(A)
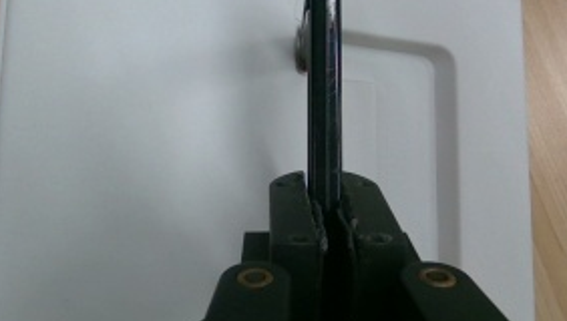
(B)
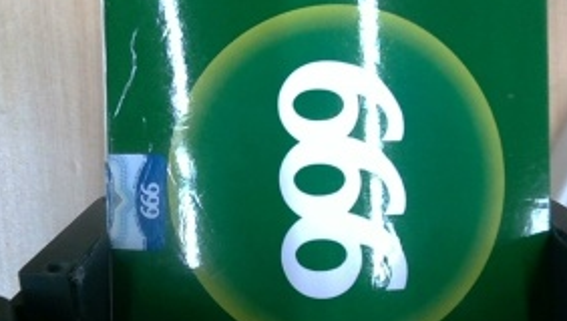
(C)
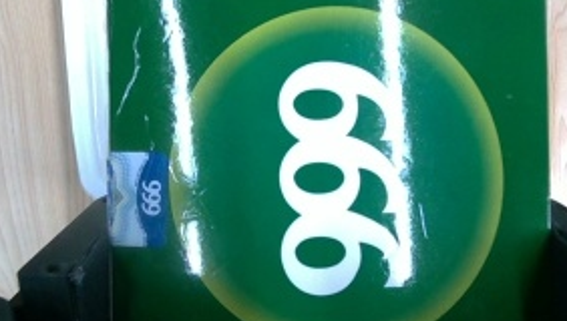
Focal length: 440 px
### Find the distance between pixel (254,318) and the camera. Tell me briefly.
The camera is 7.4 cm from pixel (254,318).

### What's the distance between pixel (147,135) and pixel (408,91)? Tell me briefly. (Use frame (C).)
roughly 4.5 cm

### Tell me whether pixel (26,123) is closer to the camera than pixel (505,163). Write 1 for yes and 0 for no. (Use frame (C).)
0

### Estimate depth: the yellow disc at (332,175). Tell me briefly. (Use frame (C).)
It's roughly 7.5 cm from the lens.

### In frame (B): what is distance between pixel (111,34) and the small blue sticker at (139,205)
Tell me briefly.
Looks like 2.9 cm.

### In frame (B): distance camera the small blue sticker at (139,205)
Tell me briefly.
About 7.5 cm from the camera.

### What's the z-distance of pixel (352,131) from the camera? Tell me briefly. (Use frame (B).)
It's about 7.5 cm away.

